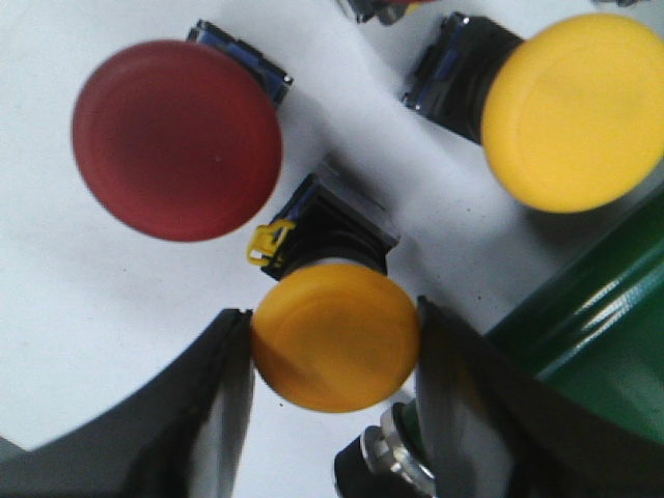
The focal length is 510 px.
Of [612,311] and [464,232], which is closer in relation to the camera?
[612,311]

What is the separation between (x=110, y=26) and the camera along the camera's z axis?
15.4cm

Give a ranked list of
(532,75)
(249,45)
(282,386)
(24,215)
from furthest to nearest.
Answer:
1. (24,215)
2. (249,45)
3. (282,386)
4. (532,75)

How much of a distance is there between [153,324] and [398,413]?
0.328ft

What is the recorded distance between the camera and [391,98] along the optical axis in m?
0.168

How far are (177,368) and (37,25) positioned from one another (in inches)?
4.78

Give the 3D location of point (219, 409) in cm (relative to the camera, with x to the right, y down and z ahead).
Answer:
(-2.0, 3.2, 9.1)

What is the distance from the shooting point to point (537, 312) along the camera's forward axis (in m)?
0.130

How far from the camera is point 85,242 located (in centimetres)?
17.9

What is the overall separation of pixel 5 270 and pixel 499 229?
17.8cm

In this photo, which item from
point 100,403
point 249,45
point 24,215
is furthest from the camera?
point 100,403

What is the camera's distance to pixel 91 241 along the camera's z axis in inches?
7.04

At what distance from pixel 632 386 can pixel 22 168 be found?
191 mm

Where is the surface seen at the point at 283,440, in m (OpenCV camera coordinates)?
(-0.021, 0.091, 0.217)

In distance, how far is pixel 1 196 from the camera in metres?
0.171

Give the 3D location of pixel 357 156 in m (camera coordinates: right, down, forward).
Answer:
(0.008, -0.024, 0.175)

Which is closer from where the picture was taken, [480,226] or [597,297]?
[597,297]

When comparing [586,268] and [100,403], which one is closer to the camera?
[586,268]

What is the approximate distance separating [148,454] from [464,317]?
0.158 m

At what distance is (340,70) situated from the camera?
164mm

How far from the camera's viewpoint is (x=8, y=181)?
0.169 metres

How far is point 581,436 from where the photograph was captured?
6.8cm

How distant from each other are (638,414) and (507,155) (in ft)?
0.275
